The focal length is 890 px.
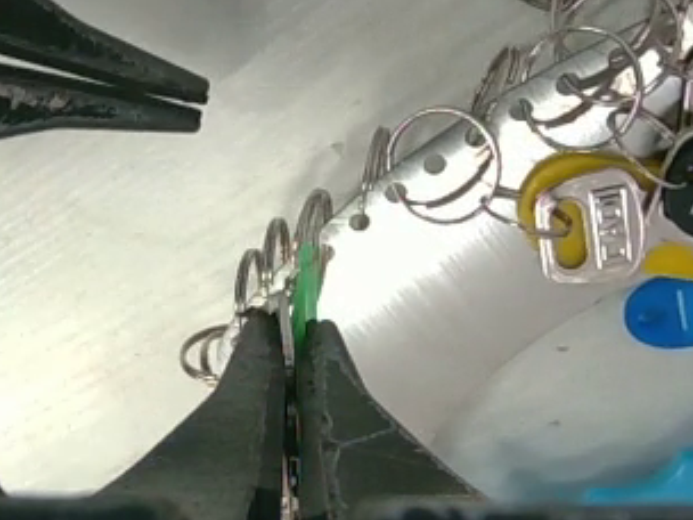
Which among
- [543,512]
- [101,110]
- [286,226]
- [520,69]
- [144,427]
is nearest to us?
[543,512]

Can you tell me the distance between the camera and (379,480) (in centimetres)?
8.3

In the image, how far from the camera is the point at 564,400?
0.704 feet

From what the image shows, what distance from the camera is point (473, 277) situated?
0.18 meters

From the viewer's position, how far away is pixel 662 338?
0.19 m

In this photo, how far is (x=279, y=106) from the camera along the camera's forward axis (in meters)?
0.20

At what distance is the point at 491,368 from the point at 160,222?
0.09 meters

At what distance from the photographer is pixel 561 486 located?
224mm

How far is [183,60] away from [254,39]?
0.70 inches

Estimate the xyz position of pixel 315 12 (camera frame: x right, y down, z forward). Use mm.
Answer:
(-7, -53, 189)

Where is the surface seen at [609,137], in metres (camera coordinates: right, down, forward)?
(0.049, -0.023, 0.168)

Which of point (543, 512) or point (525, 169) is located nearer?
point (543, 512)

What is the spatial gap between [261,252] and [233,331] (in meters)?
0.03

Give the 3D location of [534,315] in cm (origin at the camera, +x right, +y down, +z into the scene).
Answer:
(3.9, 1.2, 18.9)

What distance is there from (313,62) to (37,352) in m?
0.12

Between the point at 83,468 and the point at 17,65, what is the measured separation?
14.5 cm

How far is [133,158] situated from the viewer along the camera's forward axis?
0.21 m

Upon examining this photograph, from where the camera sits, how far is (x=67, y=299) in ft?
0.77

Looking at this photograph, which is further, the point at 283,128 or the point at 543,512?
the point at 283,128

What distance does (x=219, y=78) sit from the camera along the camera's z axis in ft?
0.66

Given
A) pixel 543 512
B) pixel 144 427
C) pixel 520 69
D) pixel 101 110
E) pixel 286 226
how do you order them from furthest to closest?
pixel 144 427 > pixel 286 226 > pixel 520 69 > pixel 101 110 > pixel 543 512

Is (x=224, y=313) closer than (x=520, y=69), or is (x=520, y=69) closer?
(x=520, y=69)

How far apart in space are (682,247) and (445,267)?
46mm
